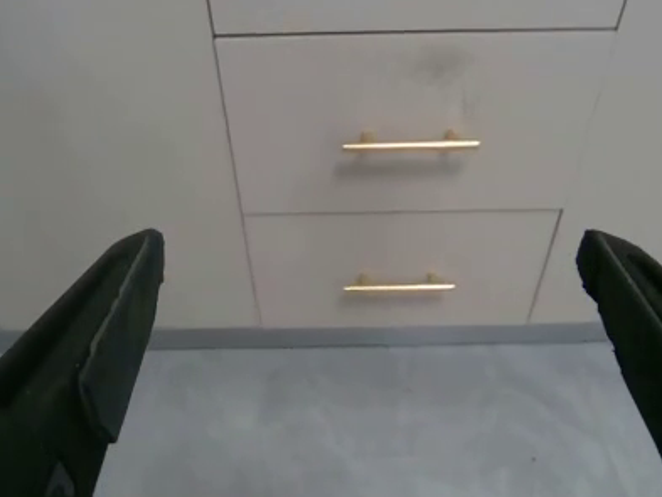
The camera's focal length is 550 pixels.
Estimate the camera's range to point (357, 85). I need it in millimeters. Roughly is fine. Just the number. 585
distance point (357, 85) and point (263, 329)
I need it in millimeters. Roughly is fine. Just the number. 440
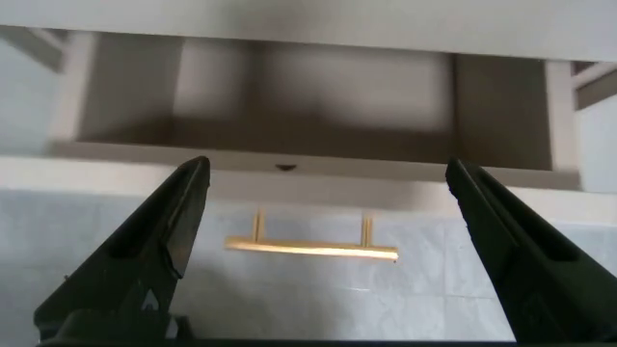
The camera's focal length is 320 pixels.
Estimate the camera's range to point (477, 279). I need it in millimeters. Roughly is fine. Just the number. 649
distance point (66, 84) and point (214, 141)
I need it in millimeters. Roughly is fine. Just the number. 163
